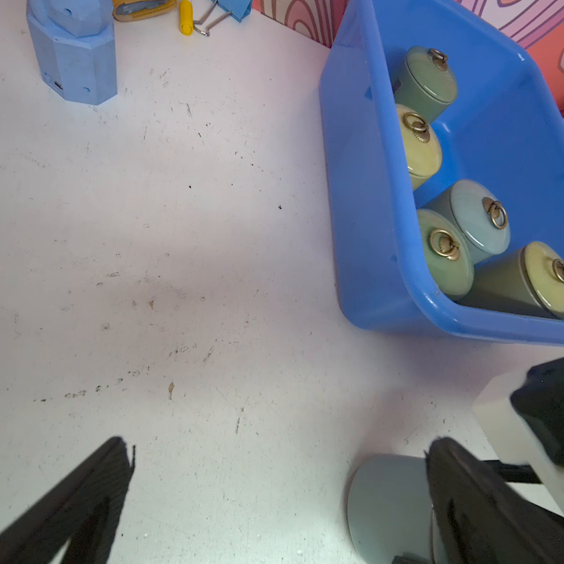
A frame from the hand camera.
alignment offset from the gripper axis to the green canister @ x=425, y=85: 17.0 cm right, 10.8 cm up
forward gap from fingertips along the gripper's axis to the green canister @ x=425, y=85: 35.8 cm
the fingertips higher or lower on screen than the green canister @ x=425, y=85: lower
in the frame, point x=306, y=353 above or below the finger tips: above
